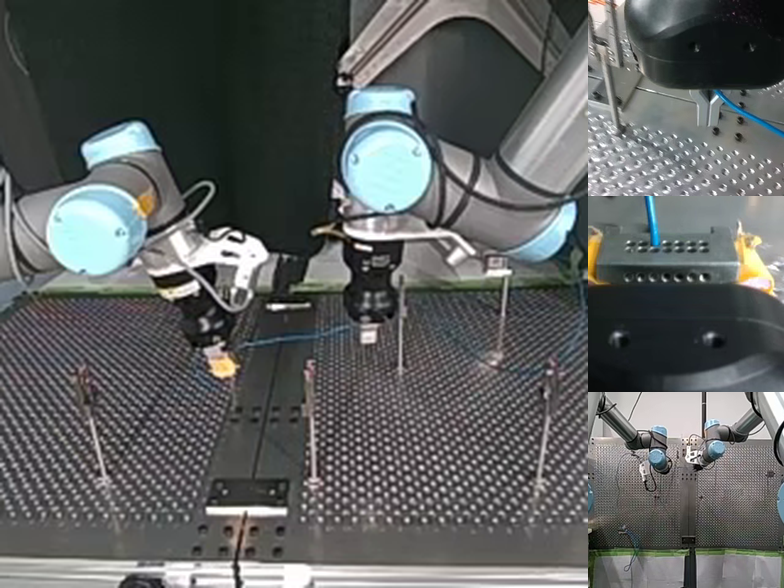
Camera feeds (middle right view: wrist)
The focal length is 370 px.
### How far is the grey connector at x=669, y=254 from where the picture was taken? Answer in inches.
That's 4.8 in.

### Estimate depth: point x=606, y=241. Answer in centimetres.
It's roughly 12.8 cm from the lens.

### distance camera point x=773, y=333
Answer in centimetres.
It's 8.0 cm away.

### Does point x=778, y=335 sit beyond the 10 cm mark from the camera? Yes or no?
No

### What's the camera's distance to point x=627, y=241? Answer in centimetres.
The camera is 12.7 cm from point x=627, y=241.

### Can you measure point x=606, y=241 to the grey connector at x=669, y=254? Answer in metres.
Estimated: 0.024 m.

